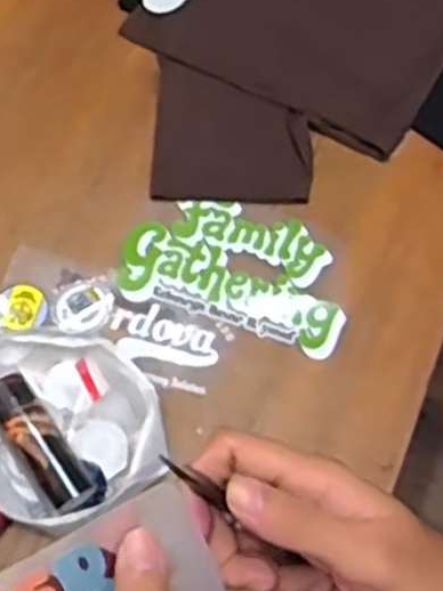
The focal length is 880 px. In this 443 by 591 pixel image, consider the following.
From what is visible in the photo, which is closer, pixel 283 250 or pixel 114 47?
pixel 283 250

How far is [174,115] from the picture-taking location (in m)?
0.991

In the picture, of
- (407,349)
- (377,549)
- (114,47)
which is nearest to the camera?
(377,549)

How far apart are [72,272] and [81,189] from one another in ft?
0.317

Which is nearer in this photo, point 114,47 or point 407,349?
point 407,349

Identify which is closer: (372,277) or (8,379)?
(8,379)

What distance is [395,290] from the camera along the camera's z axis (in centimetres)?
93.3

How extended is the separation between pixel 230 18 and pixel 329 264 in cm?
32.9

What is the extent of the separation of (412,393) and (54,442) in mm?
356

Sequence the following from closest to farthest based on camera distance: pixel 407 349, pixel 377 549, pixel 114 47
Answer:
pixel 377 549 < pixel 407 349 < pixel 114 47

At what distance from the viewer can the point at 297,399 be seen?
890mm

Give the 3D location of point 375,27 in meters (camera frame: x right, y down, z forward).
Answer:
(0.178, -0.311, 1.011)

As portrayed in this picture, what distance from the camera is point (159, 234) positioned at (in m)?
0.934

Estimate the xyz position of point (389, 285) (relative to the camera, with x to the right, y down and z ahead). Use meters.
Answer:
(0.180, -0.011, 0.935)

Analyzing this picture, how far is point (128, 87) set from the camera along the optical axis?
100.9cm

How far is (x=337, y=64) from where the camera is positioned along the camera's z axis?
39.35 inches

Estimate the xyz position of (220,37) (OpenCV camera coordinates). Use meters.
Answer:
(-0.001, -0.303, 1.023)

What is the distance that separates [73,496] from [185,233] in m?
0.299

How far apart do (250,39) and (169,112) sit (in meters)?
0.132

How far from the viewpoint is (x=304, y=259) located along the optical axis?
3.009ft

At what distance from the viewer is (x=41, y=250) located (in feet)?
3.052

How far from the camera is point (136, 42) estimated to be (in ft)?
3.398

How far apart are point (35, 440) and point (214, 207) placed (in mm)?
312
